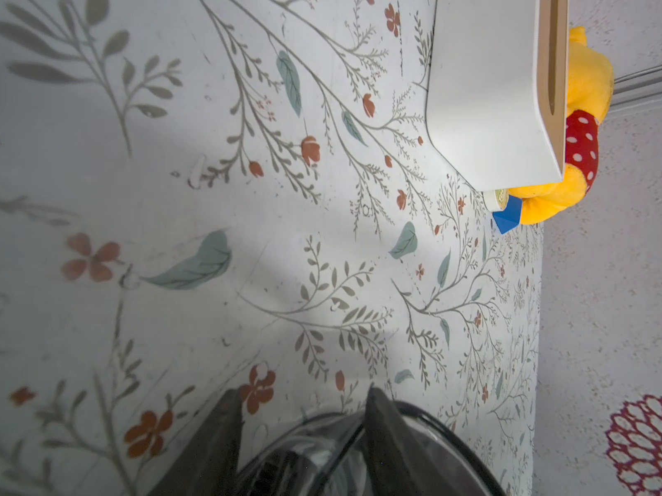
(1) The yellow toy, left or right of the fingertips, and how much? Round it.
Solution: 30cm to the right
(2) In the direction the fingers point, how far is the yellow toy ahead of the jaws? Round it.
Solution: around 27cm
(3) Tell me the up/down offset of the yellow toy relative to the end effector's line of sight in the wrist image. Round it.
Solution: 10cm up
